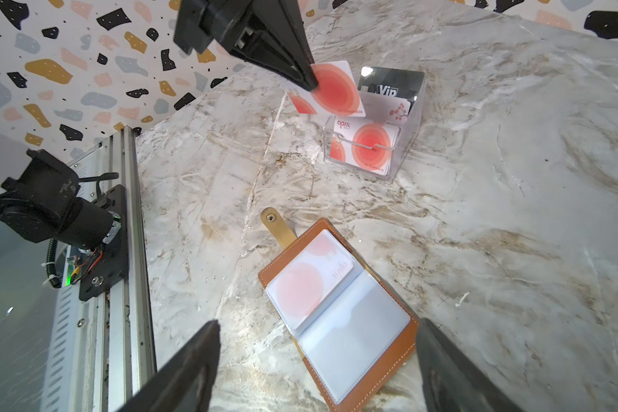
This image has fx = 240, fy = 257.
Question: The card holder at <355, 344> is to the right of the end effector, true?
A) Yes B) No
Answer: A

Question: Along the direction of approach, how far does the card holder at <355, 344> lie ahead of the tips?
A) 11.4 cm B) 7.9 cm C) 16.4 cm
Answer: B

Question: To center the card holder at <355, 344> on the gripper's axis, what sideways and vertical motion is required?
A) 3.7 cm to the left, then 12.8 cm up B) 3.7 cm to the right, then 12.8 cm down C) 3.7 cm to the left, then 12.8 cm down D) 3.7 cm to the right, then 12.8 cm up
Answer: B

